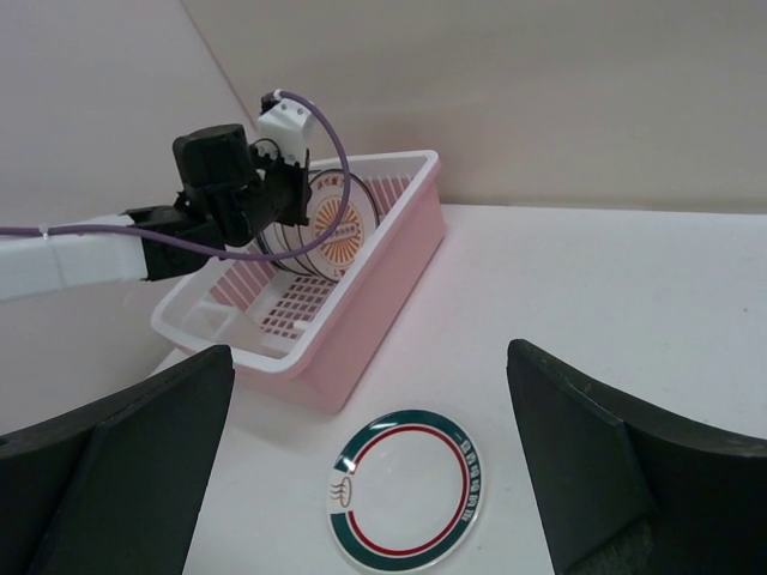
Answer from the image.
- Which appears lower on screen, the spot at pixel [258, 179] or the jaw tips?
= the jaw tips
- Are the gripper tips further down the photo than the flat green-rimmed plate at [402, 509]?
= no
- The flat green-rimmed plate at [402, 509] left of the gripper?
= no
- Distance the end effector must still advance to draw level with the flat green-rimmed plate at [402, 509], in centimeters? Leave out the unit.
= 6.3
